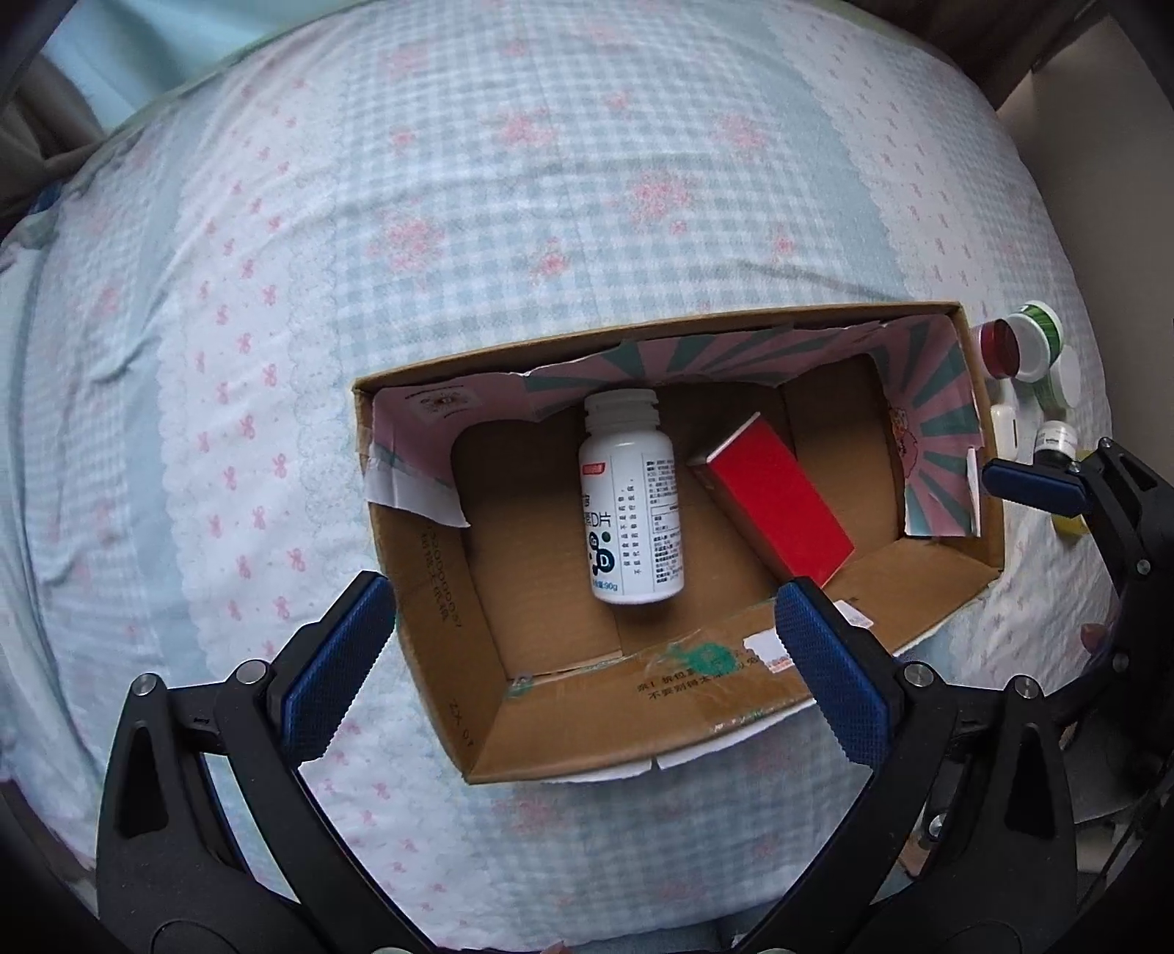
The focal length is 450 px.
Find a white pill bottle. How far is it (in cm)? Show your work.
Location: (633, 507)
Edge pixels: (619, 389), (640, 604)
Apparent size = √((640 - 619)² + (604 - 389)²) = 216 px
Physical size ≈ 10.3 cm
Depth = focal length × physical size / apparent size = 450 × 10.3 / 216 = 21.5 cm
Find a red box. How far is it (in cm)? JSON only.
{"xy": [778, 507], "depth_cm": 21.8}
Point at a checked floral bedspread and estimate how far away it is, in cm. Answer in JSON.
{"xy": [514, 184], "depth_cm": 25.4}
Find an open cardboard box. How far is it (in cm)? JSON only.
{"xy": [441, 602], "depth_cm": 18.1}
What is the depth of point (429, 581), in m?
0.175
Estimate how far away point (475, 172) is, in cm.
25.2
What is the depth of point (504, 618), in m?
0.236
